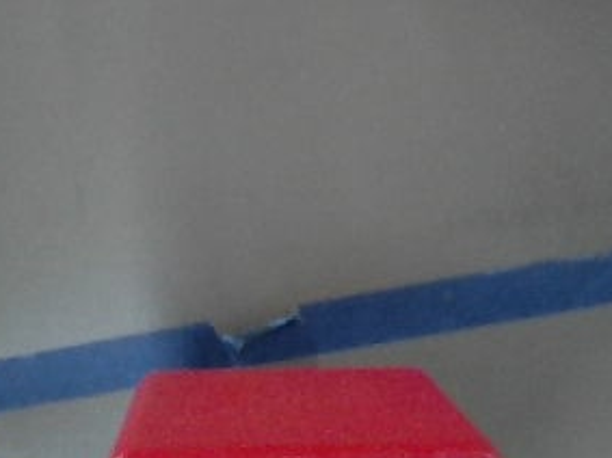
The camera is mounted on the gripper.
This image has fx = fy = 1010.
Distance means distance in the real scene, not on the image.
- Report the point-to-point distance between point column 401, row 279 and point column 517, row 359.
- 26 millimeters
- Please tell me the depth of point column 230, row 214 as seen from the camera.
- 184 millimeters
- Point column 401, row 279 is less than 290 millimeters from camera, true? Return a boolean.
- true
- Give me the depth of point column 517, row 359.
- 188 millimeters
